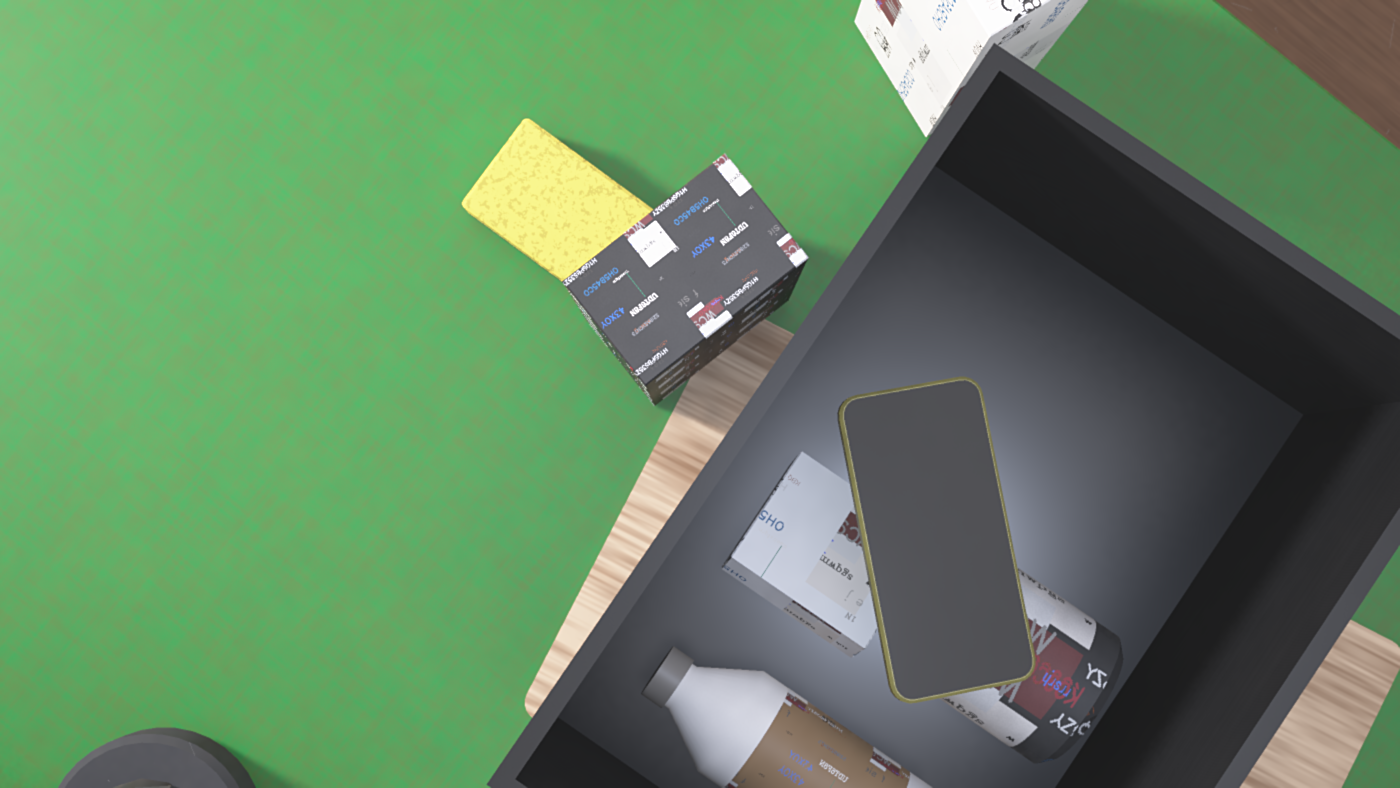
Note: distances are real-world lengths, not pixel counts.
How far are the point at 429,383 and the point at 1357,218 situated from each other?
0.516m

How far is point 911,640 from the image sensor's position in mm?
873

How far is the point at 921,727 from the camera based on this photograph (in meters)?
0.963

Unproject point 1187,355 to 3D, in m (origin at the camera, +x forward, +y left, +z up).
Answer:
(0.975, -0.265, 0.021)

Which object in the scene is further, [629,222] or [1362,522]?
[629,222]

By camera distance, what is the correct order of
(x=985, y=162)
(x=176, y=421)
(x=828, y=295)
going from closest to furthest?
(x=828, y=295) < (x=985, y=162) < (x=176, y=421)

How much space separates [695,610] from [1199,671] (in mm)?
265

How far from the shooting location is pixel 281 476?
0.973m

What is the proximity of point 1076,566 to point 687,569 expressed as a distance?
210 mm

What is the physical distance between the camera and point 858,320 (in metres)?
0.975

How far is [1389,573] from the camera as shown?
0.971m

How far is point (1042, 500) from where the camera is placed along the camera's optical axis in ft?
3.182

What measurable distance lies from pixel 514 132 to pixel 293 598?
0.914 feet

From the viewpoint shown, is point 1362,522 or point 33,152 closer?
point 1362,522

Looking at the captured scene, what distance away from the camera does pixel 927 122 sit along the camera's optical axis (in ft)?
3.154

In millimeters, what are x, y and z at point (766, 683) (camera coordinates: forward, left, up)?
(919, -34, -149)

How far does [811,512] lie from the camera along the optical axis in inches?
36.84
